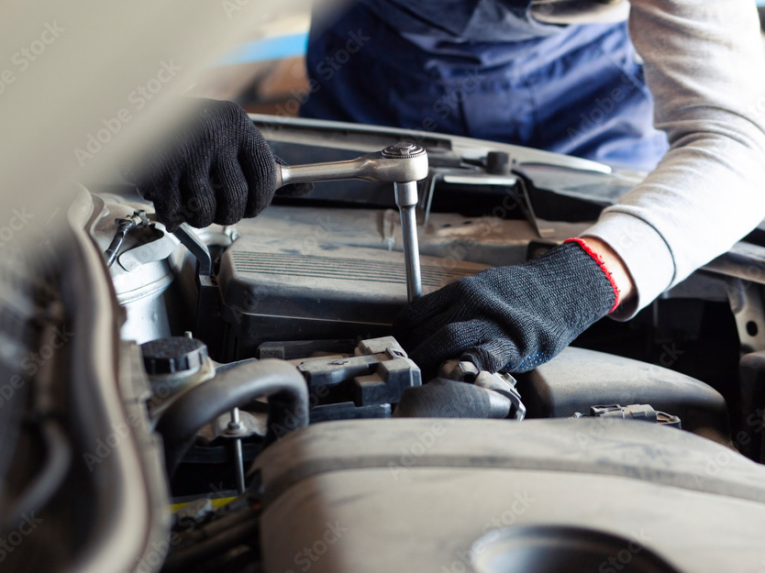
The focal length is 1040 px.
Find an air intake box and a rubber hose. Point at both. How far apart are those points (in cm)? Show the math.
Air intake box: pixel (315, 291), depth: about 92.8 cm
Rubber hose: pixel (231, 397), depth: about 66.9 cm
Offset across the image: about 7.5 cm
Depth offset = 92.8 - 66.9 = 25.9 cm
Distance = sqrt(offset across the image^2 + depth offset^2) = sqrt(7.5^2 + 25.9^2) = 27.0 cm
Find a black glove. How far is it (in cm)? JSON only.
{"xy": [509, 312], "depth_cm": 90.6}
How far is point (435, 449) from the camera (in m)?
0.684
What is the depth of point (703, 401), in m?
0.910
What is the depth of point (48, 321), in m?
0.676
